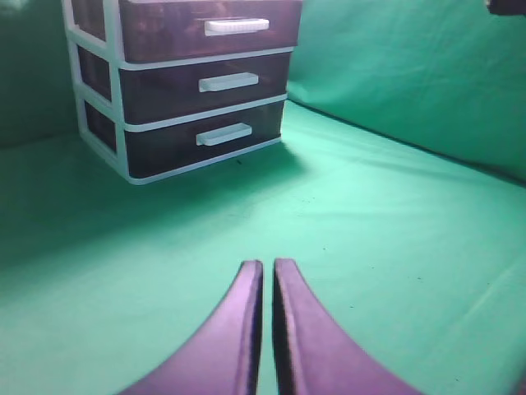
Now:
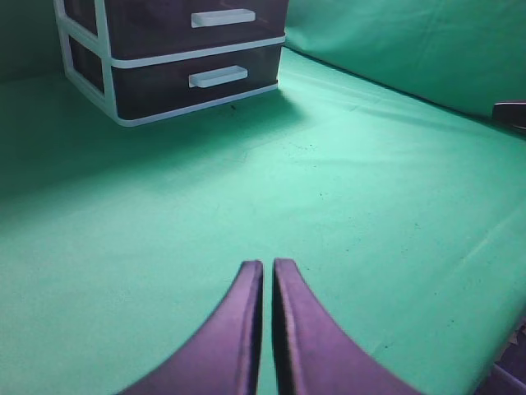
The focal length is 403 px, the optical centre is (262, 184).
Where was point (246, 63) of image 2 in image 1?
[250, 120]
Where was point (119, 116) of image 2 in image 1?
[130, 175]
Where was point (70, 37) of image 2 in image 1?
[85, 102]
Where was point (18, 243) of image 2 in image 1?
[32, 305]
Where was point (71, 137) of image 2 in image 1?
[85, 196]
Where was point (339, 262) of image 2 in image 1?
[343, 319]
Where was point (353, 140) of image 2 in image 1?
[355, 191]
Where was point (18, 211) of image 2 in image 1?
[33, 273]
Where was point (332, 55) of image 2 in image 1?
[333, 107]
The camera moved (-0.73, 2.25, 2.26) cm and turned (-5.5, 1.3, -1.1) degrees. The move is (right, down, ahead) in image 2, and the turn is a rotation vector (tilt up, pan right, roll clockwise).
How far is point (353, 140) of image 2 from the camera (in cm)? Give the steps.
Same point in image 1: (355, 191)
Lens distortion: small
Without the rotation = (355, 191) rotated by (5.5, -1.3, 1.1) degrees = (346, 154)
Shift in y = 154 - 140 = 14 px
Pixels from centre = 154 - 184 = -30 px
Depth = (focal length · move down - pixels from centre · move ahead) / shift = (403 · 2.25 - (-30) · 2.26) / 14 = (906.75 - (-67.8)) / 14 = 974.55 / 14 = 69.6 cm
